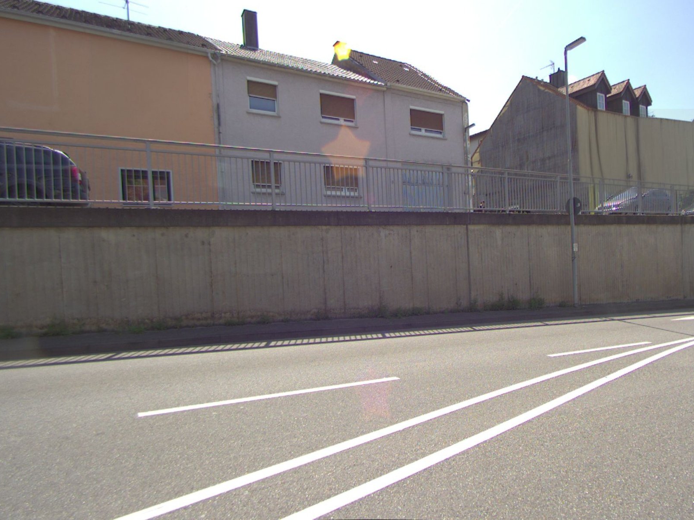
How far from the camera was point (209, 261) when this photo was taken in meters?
8.99

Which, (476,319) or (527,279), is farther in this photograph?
(527,279)

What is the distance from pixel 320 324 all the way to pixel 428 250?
4.04 m

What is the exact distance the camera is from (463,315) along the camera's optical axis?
10591mm

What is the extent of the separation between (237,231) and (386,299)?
4012 mm

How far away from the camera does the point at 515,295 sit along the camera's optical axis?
42.3 feet

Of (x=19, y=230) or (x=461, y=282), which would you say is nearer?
(x=19, y=230)

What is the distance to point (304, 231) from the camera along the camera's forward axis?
9894 millimetres

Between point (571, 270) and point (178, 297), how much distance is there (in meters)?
11.8

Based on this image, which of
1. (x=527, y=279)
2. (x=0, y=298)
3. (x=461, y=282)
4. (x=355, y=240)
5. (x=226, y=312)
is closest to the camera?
(x=0, y=298)

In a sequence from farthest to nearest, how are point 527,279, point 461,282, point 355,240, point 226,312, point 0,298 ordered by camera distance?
1. point 527,279
2. point 461,282
3. point 355,240
4. point 226,312
5. point 0,298

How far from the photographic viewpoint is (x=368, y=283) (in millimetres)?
10662

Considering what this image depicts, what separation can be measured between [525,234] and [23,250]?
41.0 feet

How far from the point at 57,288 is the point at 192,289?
2.19 meters

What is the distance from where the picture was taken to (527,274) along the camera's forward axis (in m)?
13.2

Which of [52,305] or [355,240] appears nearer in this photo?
[52,305]

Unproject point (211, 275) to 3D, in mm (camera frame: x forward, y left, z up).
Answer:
(9018, 2774, -319)

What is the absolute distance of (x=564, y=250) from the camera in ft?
46.0

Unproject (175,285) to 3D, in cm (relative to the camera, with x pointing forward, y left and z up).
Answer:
(875, 339, -50)

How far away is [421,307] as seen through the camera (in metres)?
11.3

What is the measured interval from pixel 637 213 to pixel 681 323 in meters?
7.13

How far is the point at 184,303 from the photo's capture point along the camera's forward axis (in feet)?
28.8

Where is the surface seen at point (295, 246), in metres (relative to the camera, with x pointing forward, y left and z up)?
(9.81, 1.16, 0.30)
